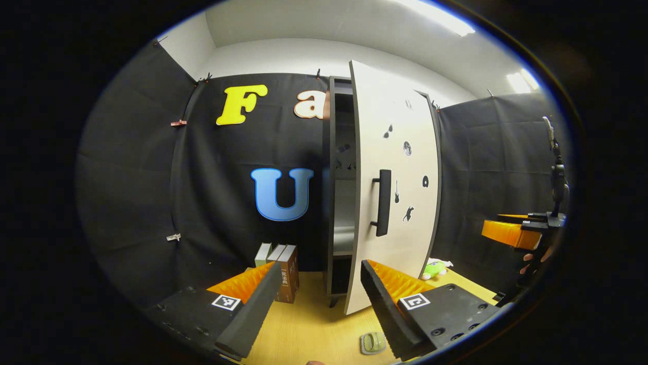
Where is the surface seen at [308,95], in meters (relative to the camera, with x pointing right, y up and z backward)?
(-0.091, 0.598, -0.874)

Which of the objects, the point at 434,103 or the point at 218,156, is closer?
the point at 218,156

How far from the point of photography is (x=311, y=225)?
2.863 ft

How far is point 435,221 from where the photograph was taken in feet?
1.586

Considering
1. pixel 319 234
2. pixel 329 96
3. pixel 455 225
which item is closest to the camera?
pixel 329 96

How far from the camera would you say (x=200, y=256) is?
2.165 ft

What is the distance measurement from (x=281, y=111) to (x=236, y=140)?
0.307 m

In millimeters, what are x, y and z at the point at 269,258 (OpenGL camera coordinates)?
(-191, -302, -498)

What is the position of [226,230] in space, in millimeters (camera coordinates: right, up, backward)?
(-524, -288, -740)

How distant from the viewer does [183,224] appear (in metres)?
0.608

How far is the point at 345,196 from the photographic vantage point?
2.511 feet

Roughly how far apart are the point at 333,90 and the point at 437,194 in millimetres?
521

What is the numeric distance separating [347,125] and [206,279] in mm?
1314

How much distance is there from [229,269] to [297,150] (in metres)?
0.902

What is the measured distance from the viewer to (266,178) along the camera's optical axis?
818 millimetres

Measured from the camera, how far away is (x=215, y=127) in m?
0.707

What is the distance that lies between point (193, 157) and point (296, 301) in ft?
3.054

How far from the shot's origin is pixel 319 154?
2.908 feet

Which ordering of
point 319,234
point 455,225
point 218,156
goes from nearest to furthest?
point 218,156
point 319,234
point 455,225

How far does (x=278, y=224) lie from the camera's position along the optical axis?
0.839 m

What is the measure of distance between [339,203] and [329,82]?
1.890 ft

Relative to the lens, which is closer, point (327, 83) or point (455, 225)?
point (327, 83)

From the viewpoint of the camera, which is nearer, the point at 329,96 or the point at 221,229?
the point at 329,96
